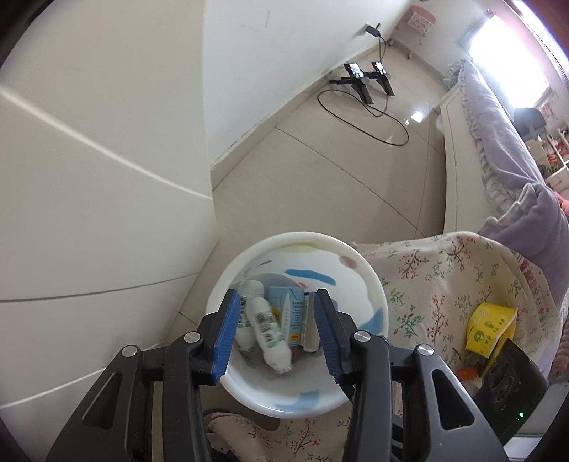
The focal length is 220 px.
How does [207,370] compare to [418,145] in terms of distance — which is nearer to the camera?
[207,370]

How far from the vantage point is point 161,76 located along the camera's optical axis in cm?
8.6

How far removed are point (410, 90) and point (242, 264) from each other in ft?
5.729

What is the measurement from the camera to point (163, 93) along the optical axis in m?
0.097

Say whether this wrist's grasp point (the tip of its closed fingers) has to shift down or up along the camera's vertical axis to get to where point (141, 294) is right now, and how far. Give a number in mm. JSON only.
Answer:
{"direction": "down", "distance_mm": 29}

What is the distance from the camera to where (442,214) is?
0.736 m

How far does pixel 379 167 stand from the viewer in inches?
28.11

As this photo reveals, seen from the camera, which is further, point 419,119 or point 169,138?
point 419,119

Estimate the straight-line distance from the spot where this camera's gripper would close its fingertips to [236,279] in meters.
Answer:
0.084

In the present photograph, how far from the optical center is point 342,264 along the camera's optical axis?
0.239 m

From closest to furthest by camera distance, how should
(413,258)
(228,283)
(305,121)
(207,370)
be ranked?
(207,370), (228,283), (413,258), (305,121)

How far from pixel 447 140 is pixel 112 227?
136.8 cm

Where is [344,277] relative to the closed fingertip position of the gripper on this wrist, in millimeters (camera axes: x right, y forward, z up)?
(79, 116, -10)

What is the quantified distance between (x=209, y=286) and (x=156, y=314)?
7.47 inches

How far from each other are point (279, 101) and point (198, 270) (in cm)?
52.2

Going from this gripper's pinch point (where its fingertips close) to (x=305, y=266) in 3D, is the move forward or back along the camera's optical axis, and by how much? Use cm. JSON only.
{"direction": "forward", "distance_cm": 13.5}

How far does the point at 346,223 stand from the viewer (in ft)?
2.004

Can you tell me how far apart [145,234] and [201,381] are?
157mm

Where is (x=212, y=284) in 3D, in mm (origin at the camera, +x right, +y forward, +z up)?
(-152, 483, -103)

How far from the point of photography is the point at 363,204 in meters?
0.646

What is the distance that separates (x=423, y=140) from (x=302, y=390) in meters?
1.212

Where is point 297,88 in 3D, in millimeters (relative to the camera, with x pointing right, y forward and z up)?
(65, 607, 509)

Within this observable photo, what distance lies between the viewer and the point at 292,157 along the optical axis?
2.093 feet

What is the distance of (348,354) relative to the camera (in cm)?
6.8

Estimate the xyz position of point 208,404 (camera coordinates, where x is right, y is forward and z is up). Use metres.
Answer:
(-0.165, 0.388, -0.392)

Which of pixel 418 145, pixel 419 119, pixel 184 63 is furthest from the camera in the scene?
pixel 419 119
